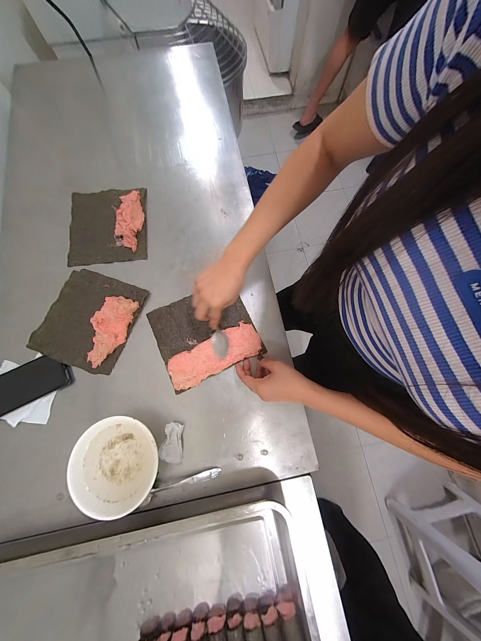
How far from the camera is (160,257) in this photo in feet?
1.636

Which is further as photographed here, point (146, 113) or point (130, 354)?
point (146, 113)

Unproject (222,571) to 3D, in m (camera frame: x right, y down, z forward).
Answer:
(-0.030, 0.422, 0.362)

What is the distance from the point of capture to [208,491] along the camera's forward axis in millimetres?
387

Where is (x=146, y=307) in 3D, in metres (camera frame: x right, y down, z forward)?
(-0.206, -0.029, 0.470)

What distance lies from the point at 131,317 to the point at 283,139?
182.4 centimetres

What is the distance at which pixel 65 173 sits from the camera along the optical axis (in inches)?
22.19

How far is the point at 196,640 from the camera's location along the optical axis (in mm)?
320

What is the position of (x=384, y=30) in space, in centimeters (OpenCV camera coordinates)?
(81.7, -164.9, 122.4)

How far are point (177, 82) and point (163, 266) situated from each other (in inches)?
24.28

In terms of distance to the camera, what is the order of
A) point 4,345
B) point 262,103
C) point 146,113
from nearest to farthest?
1. point 4,345
2. point 146,113
3. point 262,103

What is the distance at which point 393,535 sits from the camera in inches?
39.72

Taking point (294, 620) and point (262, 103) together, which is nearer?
point (294, 620)

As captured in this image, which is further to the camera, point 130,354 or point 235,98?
point 235,98

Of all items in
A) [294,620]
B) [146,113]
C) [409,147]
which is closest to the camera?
[409,147]

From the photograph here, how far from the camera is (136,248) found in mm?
503

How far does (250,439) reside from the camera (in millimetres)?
407

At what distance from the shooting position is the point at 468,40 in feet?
0.396

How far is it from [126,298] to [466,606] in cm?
166.8

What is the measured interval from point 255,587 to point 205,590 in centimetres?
8.3

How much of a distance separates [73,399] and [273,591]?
1.616 feet

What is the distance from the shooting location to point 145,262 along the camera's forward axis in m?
0.495

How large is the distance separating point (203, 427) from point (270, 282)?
13.08 inches
